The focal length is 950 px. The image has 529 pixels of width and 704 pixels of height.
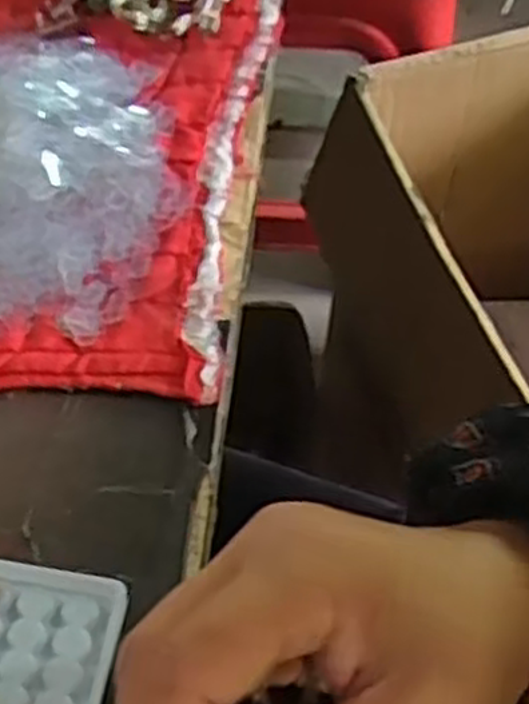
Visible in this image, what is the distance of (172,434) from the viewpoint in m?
0.384

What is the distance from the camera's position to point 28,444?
38.4 cm

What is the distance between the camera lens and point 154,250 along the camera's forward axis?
1.440 ft

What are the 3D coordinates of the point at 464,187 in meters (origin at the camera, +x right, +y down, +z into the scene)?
(0.213, -0.172, 1.059)

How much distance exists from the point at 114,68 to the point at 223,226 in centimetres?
11.6

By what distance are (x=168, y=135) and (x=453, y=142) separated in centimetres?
57.1

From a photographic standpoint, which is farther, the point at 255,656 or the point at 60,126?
the point at 60,126

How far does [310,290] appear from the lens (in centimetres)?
134.7

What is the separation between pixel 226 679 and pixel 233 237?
276 mm

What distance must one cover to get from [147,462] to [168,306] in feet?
0.251

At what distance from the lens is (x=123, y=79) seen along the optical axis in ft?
1.639

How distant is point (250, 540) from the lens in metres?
0.229

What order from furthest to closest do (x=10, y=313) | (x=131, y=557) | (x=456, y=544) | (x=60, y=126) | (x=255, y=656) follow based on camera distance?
(x=60, y=126) > (x=10, y=313) > (x=131, y=557) > (x=456, y=544) > (x=255, y=656)

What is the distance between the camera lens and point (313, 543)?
21.8 cm

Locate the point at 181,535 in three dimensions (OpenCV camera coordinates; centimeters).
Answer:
(-3.3, 7.2, 36.3)

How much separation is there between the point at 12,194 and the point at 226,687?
0.974ft

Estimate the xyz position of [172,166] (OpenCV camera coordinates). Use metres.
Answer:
(-0.044, -0.087, 0.466)

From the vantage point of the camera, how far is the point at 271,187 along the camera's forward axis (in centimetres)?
155.6

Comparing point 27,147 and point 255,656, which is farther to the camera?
point 27,147

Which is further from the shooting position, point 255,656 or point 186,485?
point 186,485

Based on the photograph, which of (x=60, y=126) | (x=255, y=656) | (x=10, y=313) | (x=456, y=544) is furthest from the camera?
(x=60, y=126)

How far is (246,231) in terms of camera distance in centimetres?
45.2
